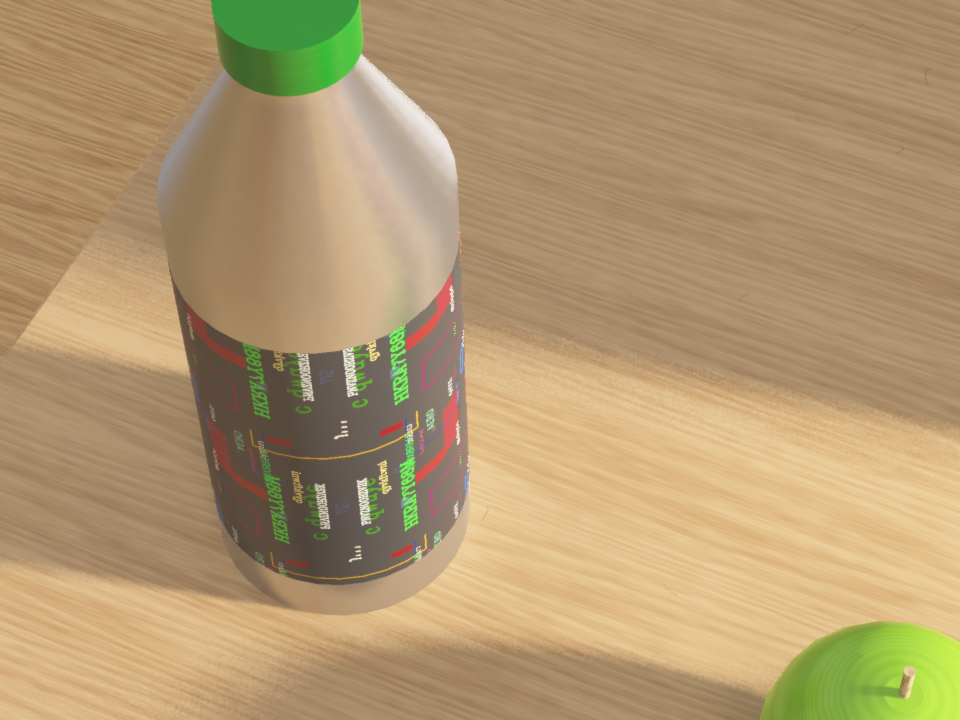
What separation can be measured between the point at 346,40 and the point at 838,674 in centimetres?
18.2

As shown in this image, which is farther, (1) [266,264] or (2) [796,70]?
(2) [796,70]

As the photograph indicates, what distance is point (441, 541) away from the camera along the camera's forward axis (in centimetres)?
60.0

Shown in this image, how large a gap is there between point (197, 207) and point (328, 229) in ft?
0.098

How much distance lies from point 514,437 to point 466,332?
3.8cm

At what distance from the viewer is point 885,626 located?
0.543 meters

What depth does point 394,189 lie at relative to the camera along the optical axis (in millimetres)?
500

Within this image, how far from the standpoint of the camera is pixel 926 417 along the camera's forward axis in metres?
0.639

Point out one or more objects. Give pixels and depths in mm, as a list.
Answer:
- bottle [321, 311]: 504 mm

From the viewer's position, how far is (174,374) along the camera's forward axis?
0.652m

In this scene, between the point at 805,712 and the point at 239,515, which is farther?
the point at 239,515

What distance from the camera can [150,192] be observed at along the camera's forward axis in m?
0.692

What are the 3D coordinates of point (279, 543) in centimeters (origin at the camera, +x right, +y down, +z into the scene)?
(-5.0, 4.5, 58.2)

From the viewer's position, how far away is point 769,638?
59.8cm

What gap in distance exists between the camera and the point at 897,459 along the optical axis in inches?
24.83

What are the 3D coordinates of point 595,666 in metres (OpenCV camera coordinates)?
(0.029, 0.077, 0.594)

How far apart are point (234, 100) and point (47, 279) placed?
1115mm
